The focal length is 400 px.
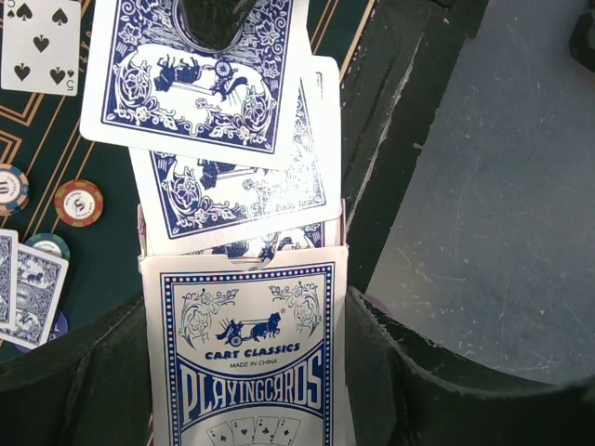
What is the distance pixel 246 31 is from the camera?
120 mm

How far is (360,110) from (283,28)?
324 mm

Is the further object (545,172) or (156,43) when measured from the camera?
(545,172)

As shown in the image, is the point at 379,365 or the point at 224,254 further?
the point at 224,254

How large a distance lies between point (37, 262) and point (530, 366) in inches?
21.44

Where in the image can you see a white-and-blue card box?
(245, 353)

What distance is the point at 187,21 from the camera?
11.3 centimetres

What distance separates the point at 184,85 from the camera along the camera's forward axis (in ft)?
0.378

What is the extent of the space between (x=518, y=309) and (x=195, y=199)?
48.1cm

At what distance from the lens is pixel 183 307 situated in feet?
0.379

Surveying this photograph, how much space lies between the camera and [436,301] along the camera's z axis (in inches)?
17.87

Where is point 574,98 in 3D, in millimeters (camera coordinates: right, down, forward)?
(339, -152, 508)

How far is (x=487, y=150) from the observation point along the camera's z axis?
0.475 metres

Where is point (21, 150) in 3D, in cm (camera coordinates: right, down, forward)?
(-24.8, -6.5, 34.2)

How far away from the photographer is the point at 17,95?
1.121 ft

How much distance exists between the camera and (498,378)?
0.069 m

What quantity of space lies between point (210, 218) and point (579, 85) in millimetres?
566
